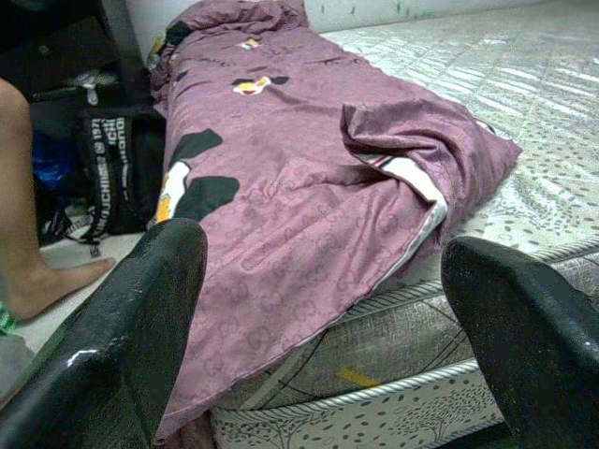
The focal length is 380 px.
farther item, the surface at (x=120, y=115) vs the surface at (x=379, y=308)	surface at (x=120, y=115)
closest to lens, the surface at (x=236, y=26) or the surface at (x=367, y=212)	surface at (x=367, y=212)
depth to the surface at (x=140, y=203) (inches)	43
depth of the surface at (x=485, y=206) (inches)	15
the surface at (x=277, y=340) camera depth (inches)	10
